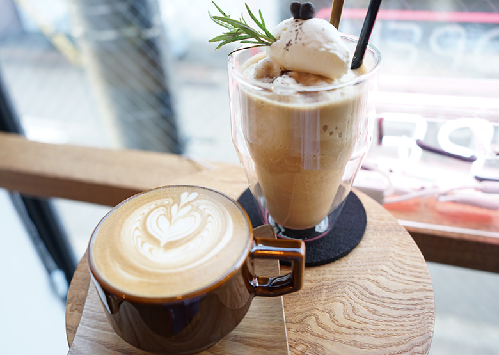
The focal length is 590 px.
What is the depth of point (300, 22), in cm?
35.4
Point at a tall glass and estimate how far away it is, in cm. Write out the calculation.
Position in the image: (301, 142)
Endpoints: (293, 236), (343, 35)
Size in the image = sqrt((343 - 293)**2 + (236 - 35)**2) = 207 px
True size ~ 13.5 cm
Depth = focal length * true size / size in the image = 590 * 13.5 / 207 = 38.5 cm
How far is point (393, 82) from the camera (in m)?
0.573
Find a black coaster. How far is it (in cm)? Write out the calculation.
Position in the image: (331, 240)
Endpoints: (237, 200), (361, 237)
Size in the image = sqrt((361 - 237)**2 + (237 - 200)**2) = 129 px
True size ~ 9.3 cm
Depth = focal length * true size / size in the image = 590 * 9.3 / 129 = 42.5 cm
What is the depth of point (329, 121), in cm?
35.6
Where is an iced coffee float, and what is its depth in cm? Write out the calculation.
Position in the image: (300, 118)
Endpoints: (300, 4), (300, 229)
Size in the image = 229 - 4 = 225 px
True size ~ 14.0 cm
Depth = focal length * true size / size in the image = 590 * 14.0 / 225 = 36.7 cm
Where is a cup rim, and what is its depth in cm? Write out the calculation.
Position in the image: (169, 298)
Endpoints: (89, 271), (252, 243)
Size in the image = sqrt((252 - 89)**2 + (271 - 243)**2) = 165 px
True size ~ 8.5 cm
Depth = focal length * true size / size in the image = 590 * 8.5 / 165 = 30.4 cm
